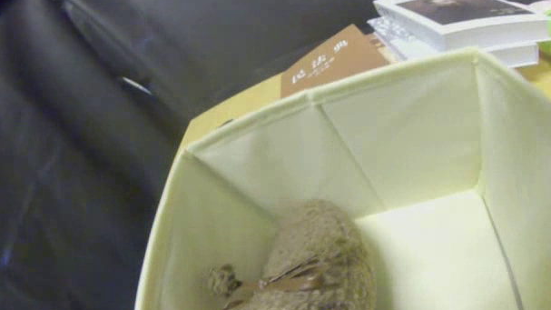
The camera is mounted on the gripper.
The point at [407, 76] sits 15 cm from the camera.
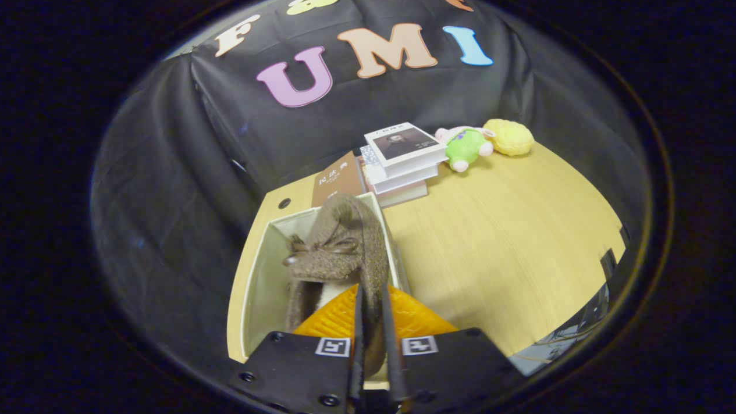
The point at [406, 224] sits 43 cm from the camera.
